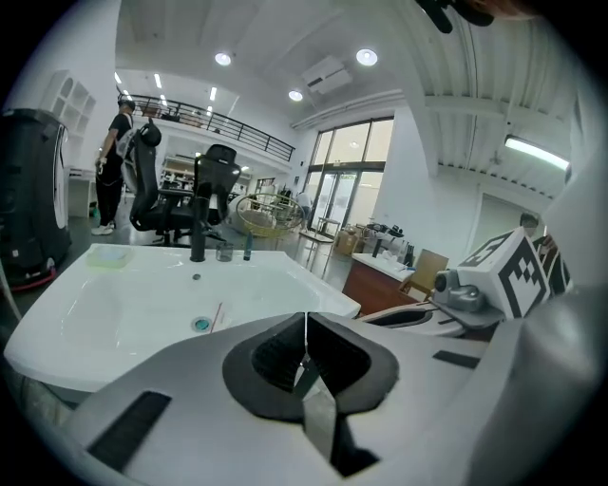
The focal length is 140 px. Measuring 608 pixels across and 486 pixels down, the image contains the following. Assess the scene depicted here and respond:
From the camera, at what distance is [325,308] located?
1.030ft

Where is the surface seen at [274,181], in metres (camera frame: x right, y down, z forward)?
(-1.374, -2.737, 6.046)

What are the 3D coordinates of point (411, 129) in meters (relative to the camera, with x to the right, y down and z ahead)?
(2.711, -2.884, 2.557)

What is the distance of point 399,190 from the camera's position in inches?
116.99

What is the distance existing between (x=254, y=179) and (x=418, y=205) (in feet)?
19.37

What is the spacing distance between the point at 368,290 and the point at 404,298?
259 mm

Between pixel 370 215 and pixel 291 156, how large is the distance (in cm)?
460.0

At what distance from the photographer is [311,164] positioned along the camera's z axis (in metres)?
5.57

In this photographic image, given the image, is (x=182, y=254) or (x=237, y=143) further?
(x=237, y=143)

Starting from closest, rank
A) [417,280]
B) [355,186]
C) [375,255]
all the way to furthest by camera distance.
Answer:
[375,255] < [417,280] < [355,186]

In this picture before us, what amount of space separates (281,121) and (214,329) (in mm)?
7095

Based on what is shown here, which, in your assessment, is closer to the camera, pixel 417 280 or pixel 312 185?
pixel 417 280

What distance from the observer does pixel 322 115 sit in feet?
13.70

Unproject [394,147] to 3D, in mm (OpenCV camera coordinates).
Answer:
(2340, -2492, 2974)

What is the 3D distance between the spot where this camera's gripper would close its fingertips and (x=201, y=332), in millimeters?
348

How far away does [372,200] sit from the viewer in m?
3.72

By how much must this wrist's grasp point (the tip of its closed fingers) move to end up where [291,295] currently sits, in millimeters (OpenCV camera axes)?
(-46, 94, 276)

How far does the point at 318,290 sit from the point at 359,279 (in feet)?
2.46

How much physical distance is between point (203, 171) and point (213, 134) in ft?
14.62

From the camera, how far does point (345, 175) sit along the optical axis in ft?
14.51

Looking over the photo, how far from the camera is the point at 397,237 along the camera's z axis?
2.67 meters

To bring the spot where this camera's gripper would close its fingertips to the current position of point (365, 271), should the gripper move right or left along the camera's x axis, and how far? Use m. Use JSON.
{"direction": "right", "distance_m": 0.438}

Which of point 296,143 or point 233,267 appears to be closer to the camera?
point 233,267

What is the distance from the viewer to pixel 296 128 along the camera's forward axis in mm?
5416

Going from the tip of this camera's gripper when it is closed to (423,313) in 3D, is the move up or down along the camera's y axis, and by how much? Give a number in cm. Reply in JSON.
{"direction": "down", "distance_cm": 2.0}

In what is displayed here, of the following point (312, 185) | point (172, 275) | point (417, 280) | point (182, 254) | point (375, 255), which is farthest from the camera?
point (312, 185)

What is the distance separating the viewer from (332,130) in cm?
482.8
